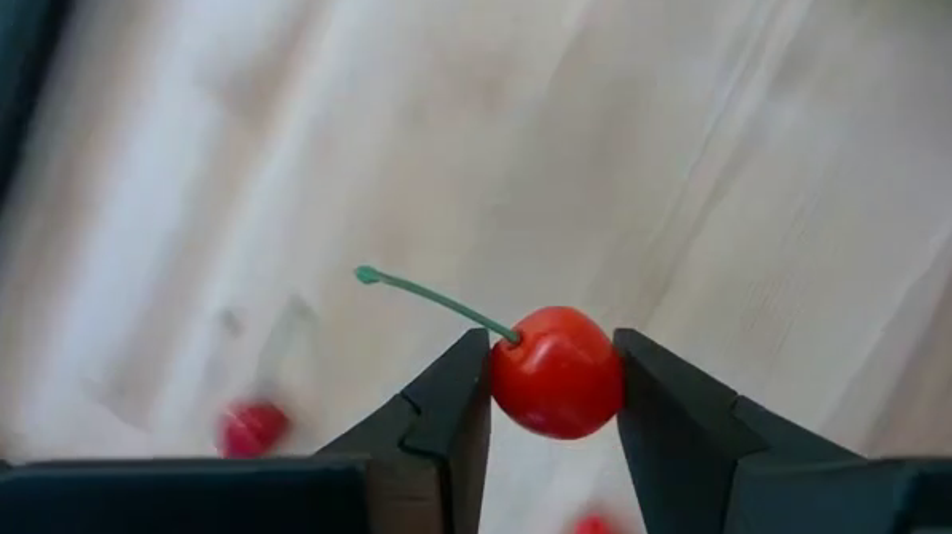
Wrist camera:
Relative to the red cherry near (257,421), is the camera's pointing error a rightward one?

Yes

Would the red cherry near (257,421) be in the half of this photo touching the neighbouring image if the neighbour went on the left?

Yes

